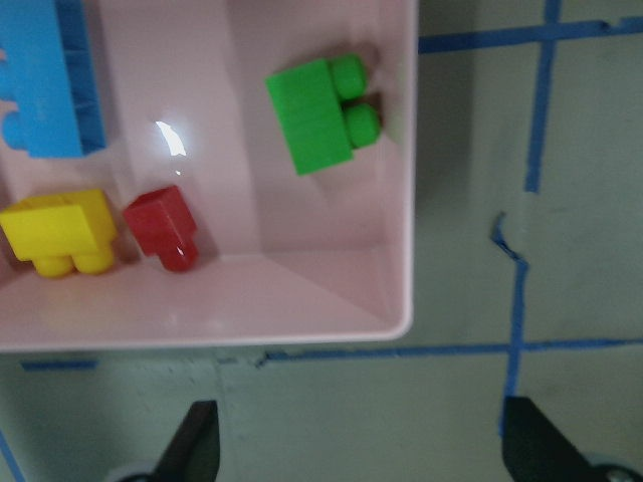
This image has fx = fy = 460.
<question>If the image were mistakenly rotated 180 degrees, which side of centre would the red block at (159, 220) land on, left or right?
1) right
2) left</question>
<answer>1</answer>
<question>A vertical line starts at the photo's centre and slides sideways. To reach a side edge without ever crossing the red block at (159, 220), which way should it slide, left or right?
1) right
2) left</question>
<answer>1</answer>
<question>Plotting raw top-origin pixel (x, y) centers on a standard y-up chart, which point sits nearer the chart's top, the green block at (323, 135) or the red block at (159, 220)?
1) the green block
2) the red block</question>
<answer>2</answer>
